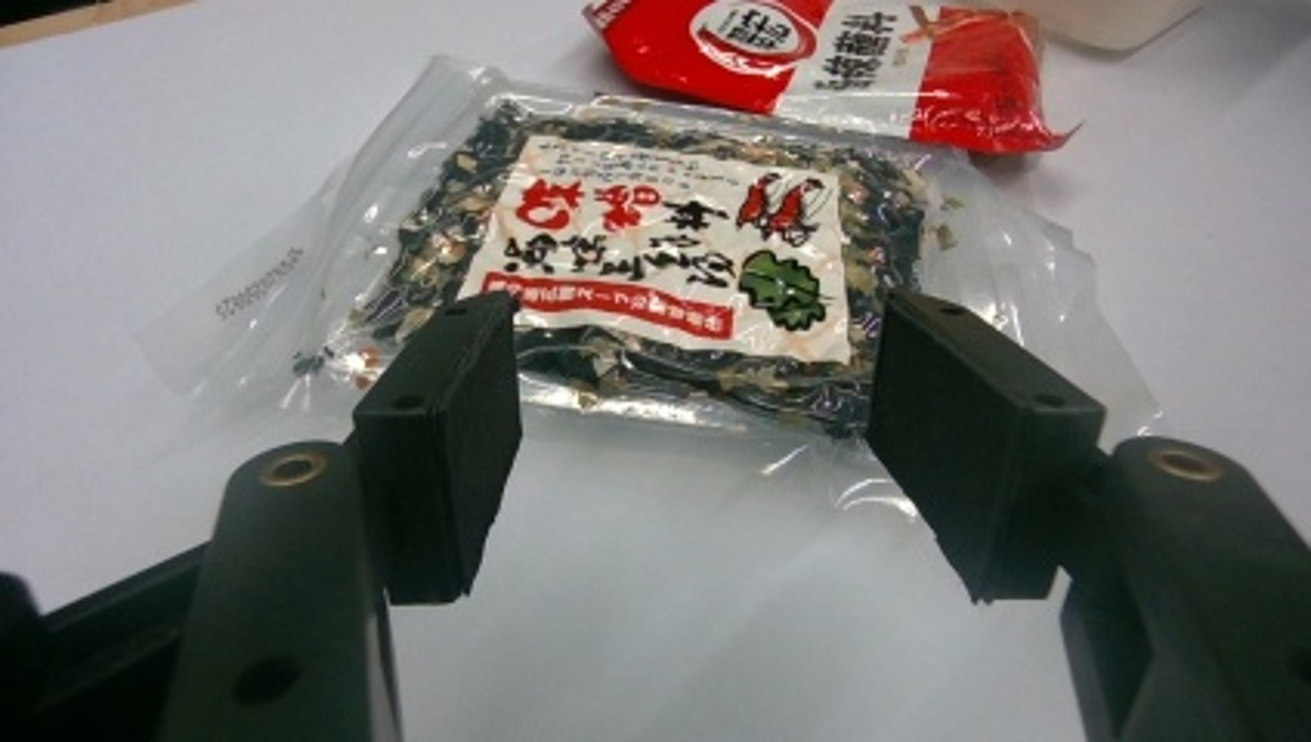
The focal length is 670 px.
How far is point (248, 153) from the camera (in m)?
0.266
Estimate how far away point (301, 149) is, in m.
0.269
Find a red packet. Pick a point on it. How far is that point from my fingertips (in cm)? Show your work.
Where the fingertips would meet: pixel (684, 342), depth ~ 10.8 cm
Red packet: pixel (836, 54), depth ~ 33.1 cm
Forward = object depth - fingertip depth = 33.1 - 10.8 = 22.3 cm
Right of the fingertips ~ 8.5 cm
Down from the fingertips ~ -15.3 cm
Distance = sqrt(forward**2 + right**2 + down**2) = sqrt(22.3**2 + 8.5**2 + (-15.3)**2) = 28.3 cm
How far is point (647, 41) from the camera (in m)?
0.312
